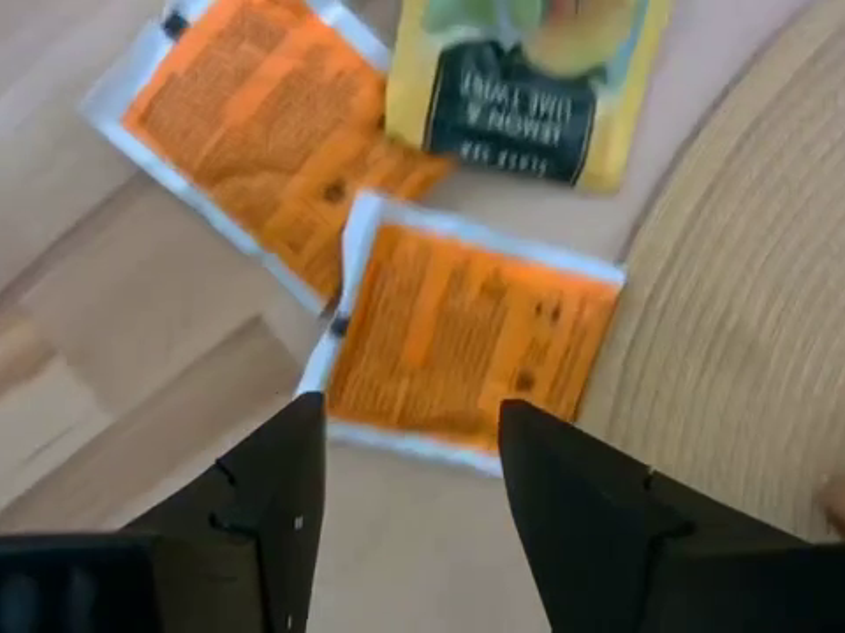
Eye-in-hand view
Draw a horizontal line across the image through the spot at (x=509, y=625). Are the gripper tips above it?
yes
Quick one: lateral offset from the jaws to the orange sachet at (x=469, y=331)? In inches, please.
right: 0.7 in
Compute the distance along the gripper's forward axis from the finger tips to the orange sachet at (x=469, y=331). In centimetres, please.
4.6 cm
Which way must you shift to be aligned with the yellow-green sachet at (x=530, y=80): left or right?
right
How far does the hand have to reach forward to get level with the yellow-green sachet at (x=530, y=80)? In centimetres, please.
5.8 cm
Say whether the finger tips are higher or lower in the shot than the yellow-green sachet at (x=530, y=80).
lower
